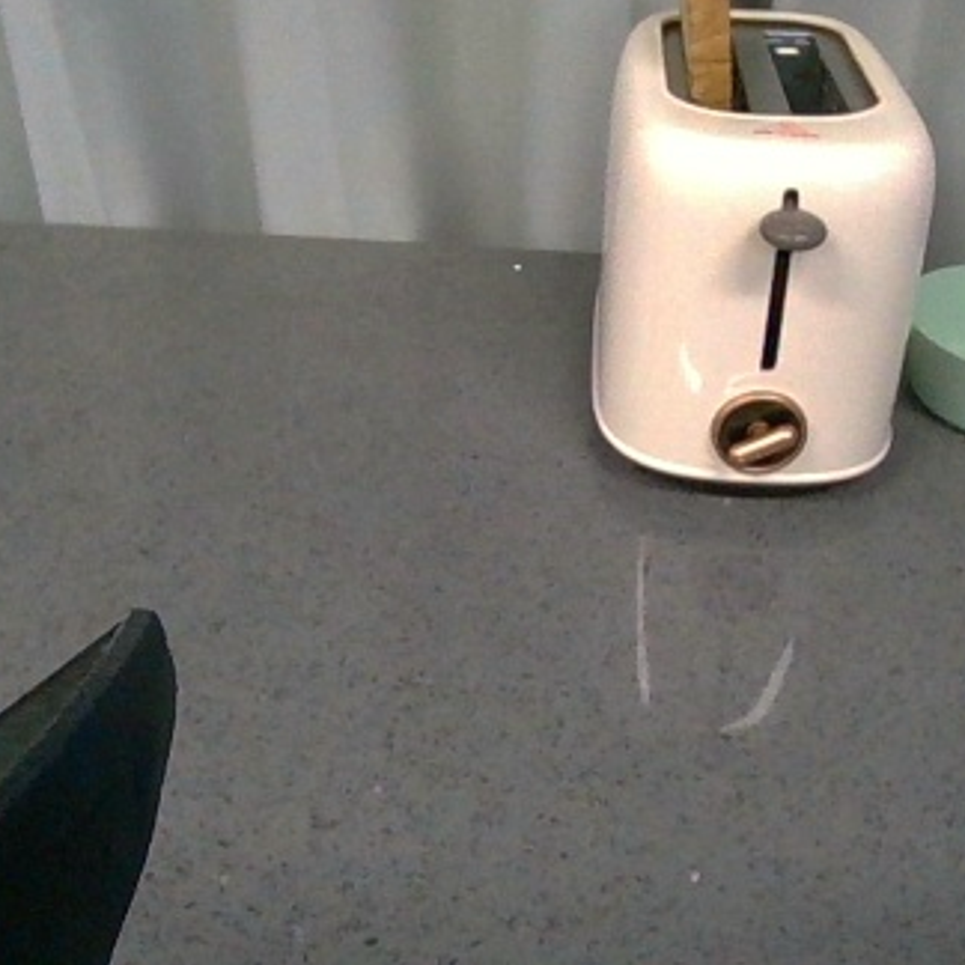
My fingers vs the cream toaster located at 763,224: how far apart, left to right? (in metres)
0.078 m right, approximately.

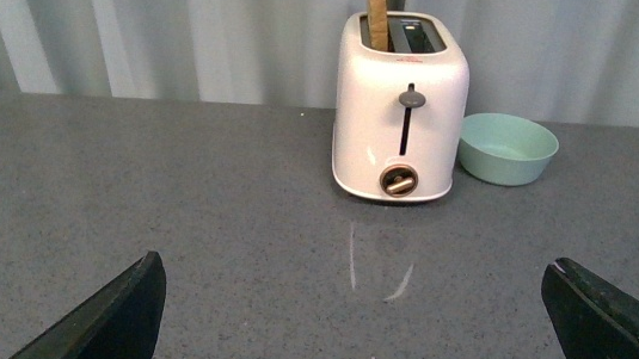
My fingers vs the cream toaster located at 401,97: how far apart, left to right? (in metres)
0.077 m right, approximately.

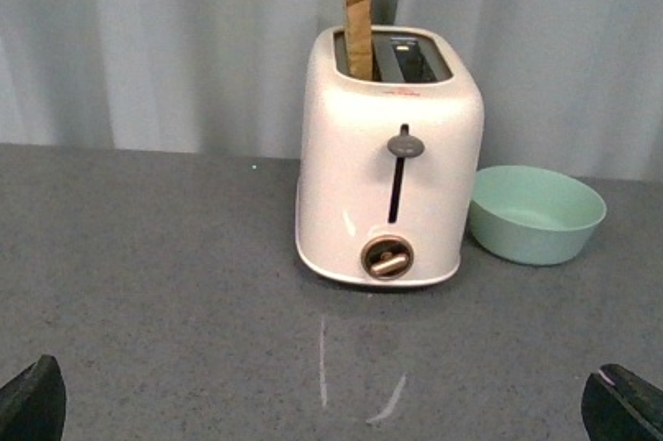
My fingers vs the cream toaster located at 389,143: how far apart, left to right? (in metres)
0.078 m right, approximately.

